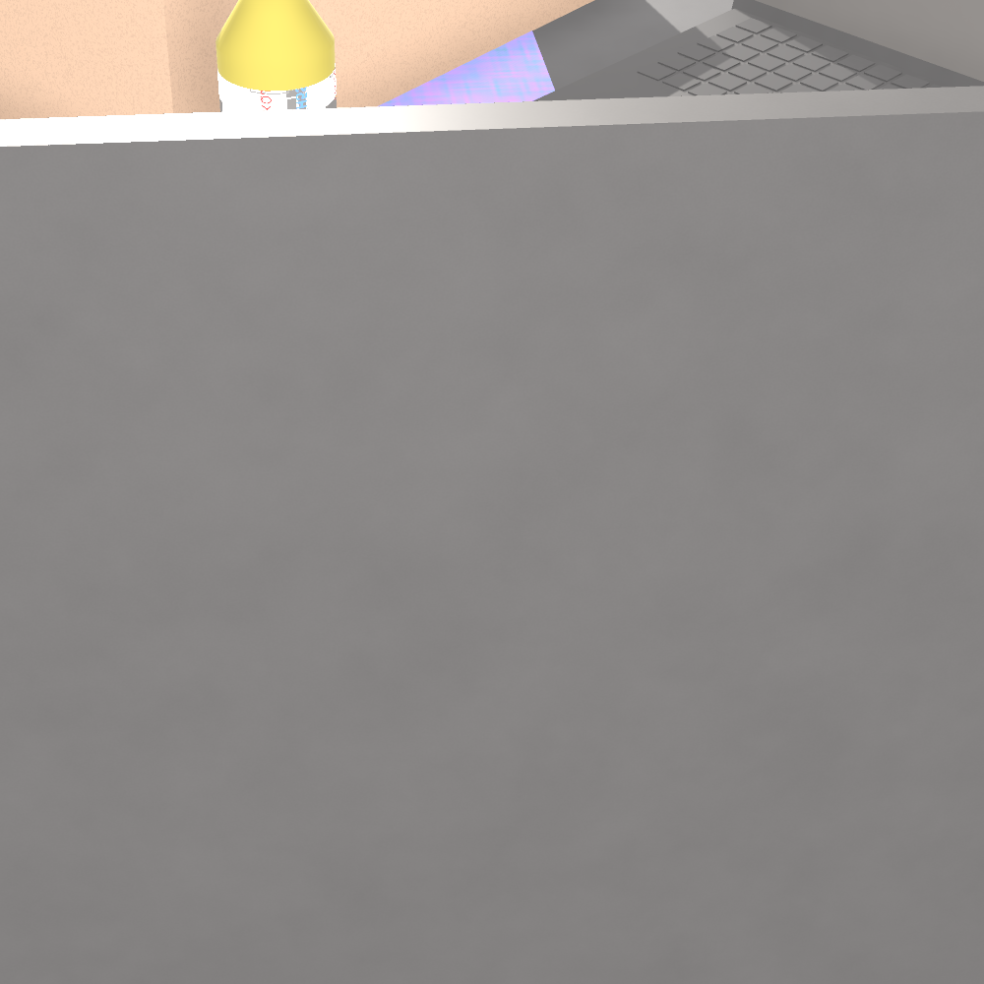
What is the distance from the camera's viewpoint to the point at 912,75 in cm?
112.8

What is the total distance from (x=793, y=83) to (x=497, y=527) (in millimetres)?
481

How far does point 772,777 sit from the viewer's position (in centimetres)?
85.1

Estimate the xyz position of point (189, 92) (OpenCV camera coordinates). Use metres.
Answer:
(-0.155, -0.206, 0.983)

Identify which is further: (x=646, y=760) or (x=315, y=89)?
(x=315, y=89)

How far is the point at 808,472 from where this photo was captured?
29.47 inches

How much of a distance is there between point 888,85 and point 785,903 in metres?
0.489

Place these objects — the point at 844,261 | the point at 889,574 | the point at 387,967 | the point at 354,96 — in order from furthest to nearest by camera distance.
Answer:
the point at 354,96, the point at 387,967, the point at 889,574, the point at 844,261

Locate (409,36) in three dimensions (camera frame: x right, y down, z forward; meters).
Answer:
(-0.047, -0.263, 1.105)

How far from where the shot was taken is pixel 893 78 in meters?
1.124

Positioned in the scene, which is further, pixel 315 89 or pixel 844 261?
pixel 315 89

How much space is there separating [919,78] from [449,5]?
280mm

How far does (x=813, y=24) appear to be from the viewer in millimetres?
1168

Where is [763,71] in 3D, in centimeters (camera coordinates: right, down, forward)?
(16.0, -24.8, 112.6)

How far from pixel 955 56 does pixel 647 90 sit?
18.1 cm

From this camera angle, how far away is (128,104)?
39.40 inches

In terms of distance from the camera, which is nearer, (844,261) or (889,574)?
(844,261)

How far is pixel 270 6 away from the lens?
925mm

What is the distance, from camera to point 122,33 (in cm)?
97.6

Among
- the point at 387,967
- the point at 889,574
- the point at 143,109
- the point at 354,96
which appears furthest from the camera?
the point at 354,96

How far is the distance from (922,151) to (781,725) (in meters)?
0.276

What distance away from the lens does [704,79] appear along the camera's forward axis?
1116 millimetres

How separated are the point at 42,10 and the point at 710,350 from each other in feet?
1.587
